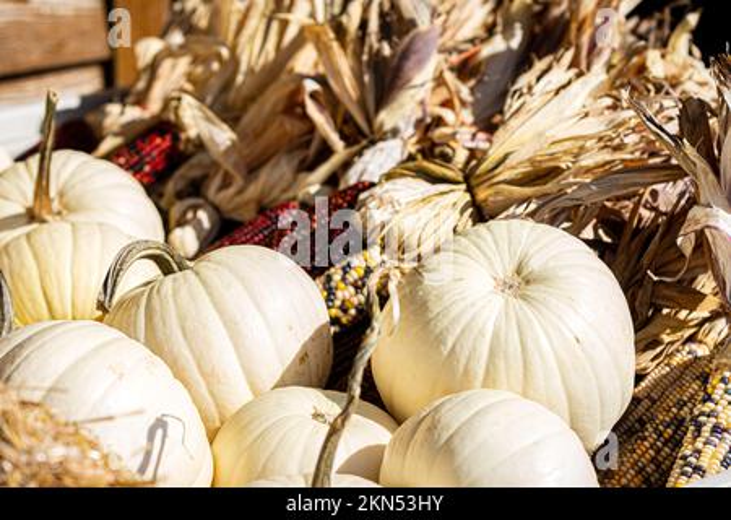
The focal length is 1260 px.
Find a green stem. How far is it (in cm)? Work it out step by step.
Location: (44, 163)
Edges: (41, 220), (52, 91)
Size in the image = sqrt((52 - 41)**2 + (220 - 91)**2) = 129 px
Physical size ~ 9.9 cm
Depth = focal length * physical size / size in the image = 1260 * 9.9 / 129 = 96.7 cm
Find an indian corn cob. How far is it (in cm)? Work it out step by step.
Location: (658, 420)
Edges: (624, 486), (699, 343)
Size in the image = sqrt((699 - 624)**2 + (486 - 343)**2) = 161 px
Physical size ~ 11.1 cm
Depth = focal length * physical size / size in the image = 1260 * 11.1 / 161 = 86.9 cm
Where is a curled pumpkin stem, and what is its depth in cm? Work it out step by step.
Location: (354, 381)
Edges: (319, 486), (390, 268)
Size in the image = sqrt((390 - 319)**2 + (486 - 268)**2) = 229 px
Physical size ~ 12.2 cm
Depth = focal length * physical size / size in the image = 1260 * 12.2 / 229 = 67.1 cm
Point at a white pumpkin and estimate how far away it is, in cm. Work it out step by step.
Location: (512, 329)
Edges: (385, 319), (632, 335)
Size in the image = sqrt((632 - 385)**2 + (335 - 319)**2) = 248 px
Physical size ~ 15.6 cm
Depth = focal length * physical size / size in the image = 1260 * 15.6 / 248 = 79.3 cm
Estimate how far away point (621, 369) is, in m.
0.800
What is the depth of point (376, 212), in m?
0.989
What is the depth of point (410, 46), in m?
1.128
